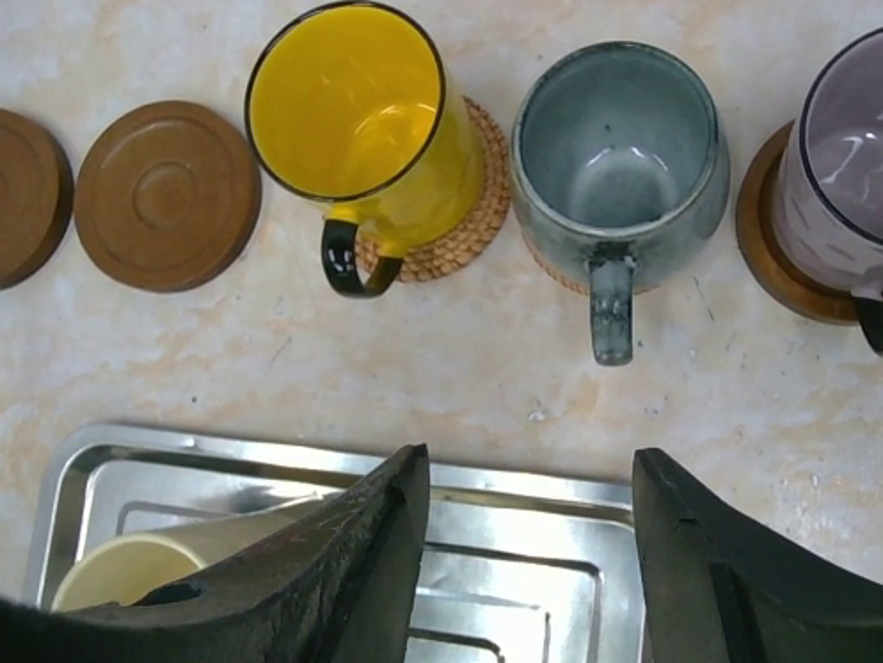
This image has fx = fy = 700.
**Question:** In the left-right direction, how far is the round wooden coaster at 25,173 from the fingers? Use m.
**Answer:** Left 0.299 m

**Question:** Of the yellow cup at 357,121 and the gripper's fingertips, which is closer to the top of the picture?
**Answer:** The yellow cup at 357,121

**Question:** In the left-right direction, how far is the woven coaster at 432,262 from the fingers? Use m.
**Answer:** Left 0.056 m

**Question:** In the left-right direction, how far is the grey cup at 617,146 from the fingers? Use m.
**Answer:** Right 0.038 m

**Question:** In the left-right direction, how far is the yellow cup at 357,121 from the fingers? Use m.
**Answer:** Left 0.094 m

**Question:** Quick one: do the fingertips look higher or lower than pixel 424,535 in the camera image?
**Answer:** Higher

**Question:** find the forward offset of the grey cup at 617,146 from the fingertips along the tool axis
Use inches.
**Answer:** 8.8 in

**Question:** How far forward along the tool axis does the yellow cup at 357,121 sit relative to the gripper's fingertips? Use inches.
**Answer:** 9.7 in

